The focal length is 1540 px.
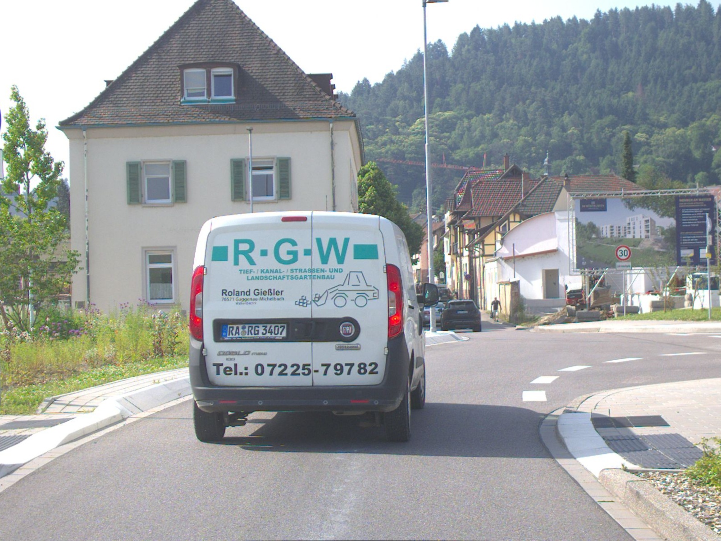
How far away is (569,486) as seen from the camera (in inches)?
396

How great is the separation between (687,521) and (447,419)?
650cm

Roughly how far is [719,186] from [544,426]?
5481 centimetres

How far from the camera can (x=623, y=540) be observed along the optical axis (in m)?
8.17

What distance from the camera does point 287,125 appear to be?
204ft

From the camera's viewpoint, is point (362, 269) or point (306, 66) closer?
point (362, 269)

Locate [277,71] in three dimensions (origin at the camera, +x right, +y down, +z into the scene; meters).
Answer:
(-3.40, -8.15, 63.43)

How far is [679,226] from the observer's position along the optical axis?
66.8 metres

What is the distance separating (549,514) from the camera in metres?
9.03

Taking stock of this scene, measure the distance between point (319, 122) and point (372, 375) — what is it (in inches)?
2008

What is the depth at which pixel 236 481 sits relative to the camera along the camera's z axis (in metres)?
10.4

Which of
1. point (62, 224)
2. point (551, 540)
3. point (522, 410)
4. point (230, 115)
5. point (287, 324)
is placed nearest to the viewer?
point (551, 540)

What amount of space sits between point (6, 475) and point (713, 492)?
15.2ft

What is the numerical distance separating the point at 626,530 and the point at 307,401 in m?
3.63

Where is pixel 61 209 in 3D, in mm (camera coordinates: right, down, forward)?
(-7369, -1497, 37967)

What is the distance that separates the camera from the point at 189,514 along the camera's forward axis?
29.7 feet

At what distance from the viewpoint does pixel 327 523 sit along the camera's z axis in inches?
345

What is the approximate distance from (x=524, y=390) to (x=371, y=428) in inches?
272

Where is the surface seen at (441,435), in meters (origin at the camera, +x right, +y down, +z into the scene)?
(0.68, 1.38, 13.05)

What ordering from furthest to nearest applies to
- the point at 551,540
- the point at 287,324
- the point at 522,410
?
the point at 522,410 → the point at 287,324 → the point at 551,540

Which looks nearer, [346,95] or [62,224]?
[62,224]

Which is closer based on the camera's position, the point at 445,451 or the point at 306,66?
the point at 445,451

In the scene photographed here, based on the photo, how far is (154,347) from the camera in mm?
26600
